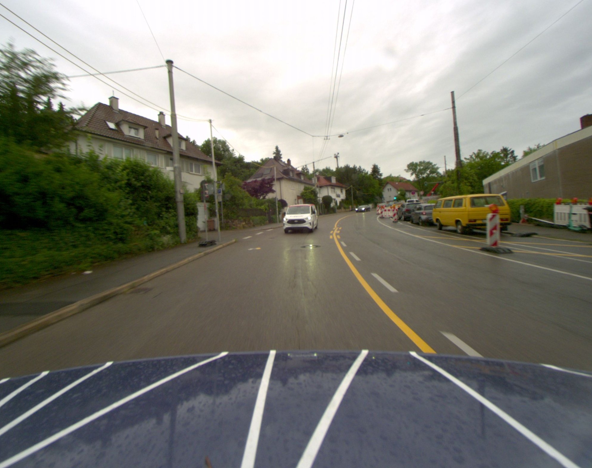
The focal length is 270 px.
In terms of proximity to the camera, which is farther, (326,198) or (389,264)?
(326,198)

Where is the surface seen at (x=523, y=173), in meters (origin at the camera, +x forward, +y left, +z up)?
(32.96, -25.67, 6.97)

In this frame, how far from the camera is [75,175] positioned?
7493 millimetres

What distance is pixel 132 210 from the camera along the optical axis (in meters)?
10.5

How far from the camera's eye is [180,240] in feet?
42.8

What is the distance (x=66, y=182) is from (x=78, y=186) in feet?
1.42

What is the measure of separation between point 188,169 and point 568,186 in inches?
1369

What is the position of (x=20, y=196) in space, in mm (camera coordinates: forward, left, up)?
(5657, 6324, 848)

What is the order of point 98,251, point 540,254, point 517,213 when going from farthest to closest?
point 517,213, point 540,254, point 98,251

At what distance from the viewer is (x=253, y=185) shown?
39492mm

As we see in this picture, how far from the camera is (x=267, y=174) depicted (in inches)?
1900

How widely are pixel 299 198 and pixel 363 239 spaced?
116 ft

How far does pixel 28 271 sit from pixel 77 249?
161 centimetres

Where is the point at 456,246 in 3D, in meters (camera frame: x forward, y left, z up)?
(12.08, -6.60, -0.46)

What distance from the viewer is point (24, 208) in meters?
5.74

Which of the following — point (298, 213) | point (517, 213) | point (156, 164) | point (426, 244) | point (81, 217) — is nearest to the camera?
point (81, 217)

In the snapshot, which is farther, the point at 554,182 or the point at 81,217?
the point at 554,182

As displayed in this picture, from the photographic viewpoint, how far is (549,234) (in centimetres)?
1361

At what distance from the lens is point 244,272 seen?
7635mm

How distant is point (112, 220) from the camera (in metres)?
8.83

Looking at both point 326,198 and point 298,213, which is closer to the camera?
point 298,213

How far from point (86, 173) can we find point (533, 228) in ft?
67.3

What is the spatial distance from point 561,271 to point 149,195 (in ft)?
49.6
